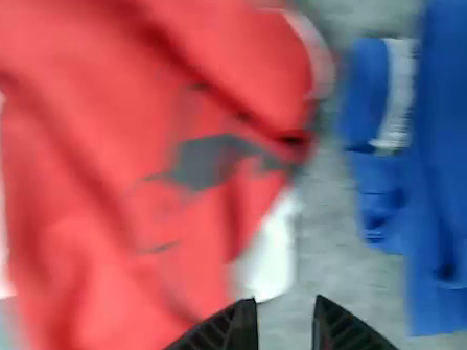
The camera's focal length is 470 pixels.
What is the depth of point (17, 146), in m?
0.170
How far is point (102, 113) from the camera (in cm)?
17.3
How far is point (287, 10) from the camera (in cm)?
20.2
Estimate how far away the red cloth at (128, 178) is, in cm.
18.2
